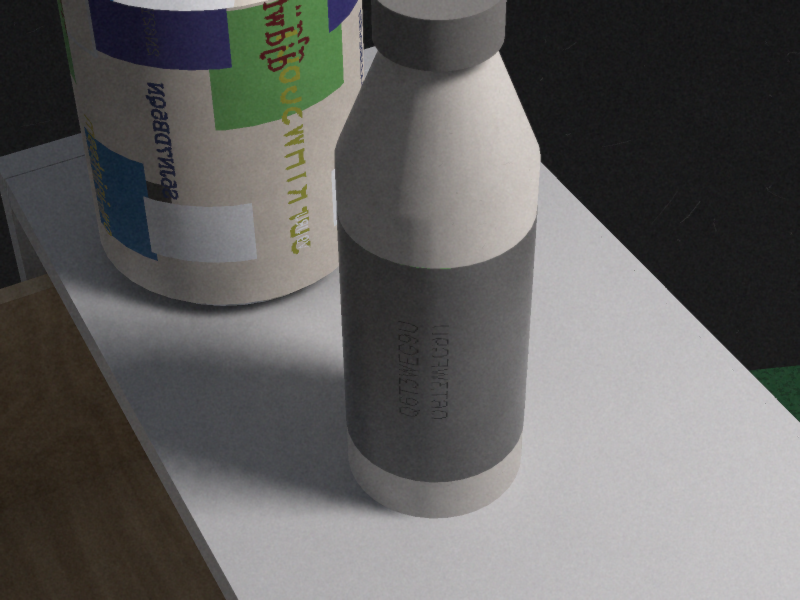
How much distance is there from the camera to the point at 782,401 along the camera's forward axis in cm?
82.0

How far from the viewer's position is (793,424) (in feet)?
1.47

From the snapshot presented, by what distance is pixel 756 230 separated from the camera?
98.9 centimetres

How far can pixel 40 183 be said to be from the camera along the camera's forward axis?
0.54 meters

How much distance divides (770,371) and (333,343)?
42.5 cm

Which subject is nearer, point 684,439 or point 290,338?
point 684,439

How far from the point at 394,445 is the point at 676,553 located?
0.08m

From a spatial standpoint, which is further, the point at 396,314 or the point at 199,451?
the point at 199,451

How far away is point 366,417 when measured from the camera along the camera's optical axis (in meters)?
0.41

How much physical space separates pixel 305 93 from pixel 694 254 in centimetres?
57.4

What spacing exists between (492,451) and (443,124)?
0.11m

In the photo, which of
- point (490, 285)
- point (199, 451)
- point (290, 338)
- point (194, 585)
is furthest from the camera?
point (194, 585)

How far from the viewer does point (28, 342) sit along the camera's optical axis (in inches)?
22.24

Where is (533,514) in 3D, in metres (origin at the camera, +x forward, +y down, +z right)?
(0.423, 0.059, 0.037)

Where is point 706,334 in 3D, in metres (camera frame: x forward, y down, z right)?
(0.476, 0.011, 0.095)

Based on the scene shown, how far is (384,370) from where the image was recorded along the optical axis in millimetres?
390

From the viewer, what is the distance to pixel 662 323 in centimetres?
48.0

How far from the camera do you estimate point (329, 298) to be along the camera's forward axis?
1.607 ft

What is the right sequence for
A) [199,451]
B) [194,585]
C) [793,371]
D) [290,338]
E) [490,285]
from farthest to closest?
[793,371] > [194,585] > [290,338] > [199,451] > [490,285]

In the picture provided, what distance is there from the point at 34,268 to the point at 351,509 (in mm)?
199

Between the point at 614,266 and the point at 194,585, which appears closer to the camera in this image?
the point at 614,266

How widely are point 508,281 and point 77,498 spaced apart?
299 millimetres

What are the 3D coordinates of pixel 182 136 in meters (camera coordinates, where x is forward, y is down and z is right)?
(0.437, -0.046, -0.062)
